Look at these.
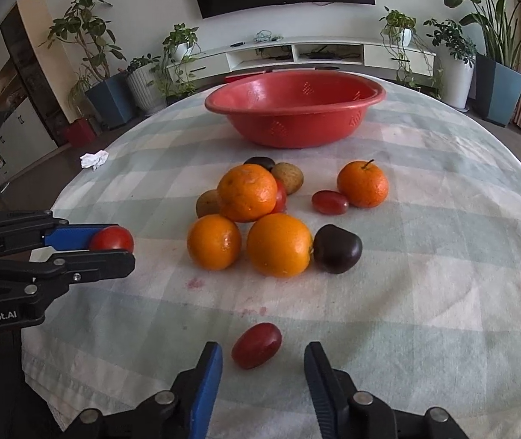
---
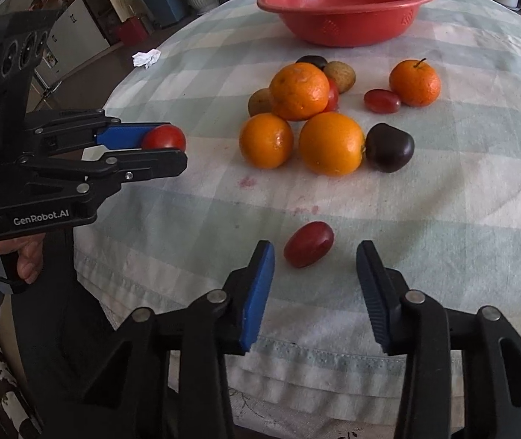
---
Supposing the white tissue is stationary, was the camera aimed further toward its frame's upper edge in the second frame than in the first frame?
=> no
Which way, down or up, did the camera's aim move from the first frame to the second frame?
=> down
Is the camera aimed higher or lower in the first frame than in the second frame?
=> higher
